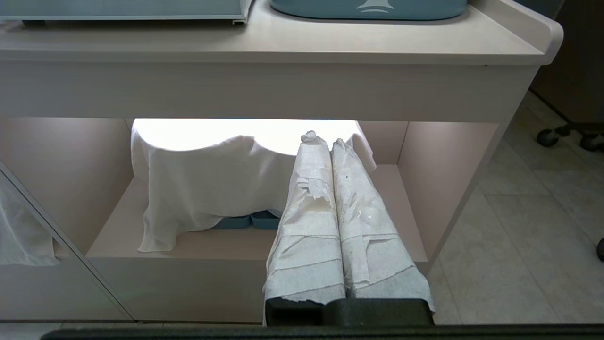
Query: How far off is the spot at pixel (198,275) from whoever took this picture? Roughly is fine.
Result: 30 in from the camera.
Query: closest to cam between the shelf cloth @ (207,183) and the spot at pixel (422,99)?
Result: The spot at pixel (422,99) is the nearer one.
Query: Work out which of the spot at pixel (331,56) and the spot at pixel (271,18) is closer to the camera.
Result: Should be the spot at pixel (331,56).
